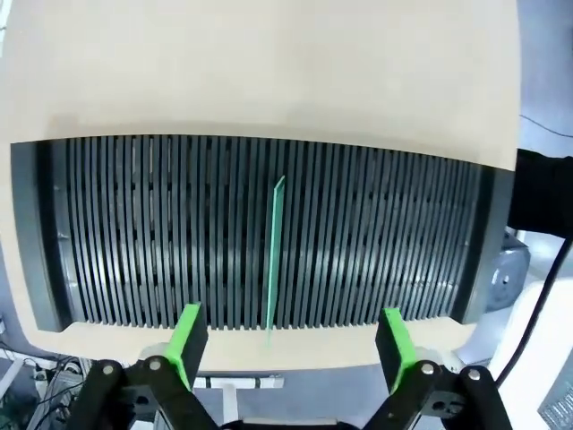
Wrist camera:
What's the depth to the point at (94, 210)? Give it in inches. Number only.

9.6

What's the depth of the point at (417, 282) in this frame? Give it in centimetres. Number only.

31.2

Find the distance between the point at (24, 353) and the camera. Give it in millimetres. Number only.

1174

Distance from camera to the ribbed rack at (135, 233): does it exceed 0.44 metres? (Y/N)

N.

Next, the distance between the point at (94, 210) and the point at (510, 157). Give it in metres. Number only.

0.455

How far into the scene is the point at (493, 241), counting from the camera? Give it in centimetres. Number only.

29.1

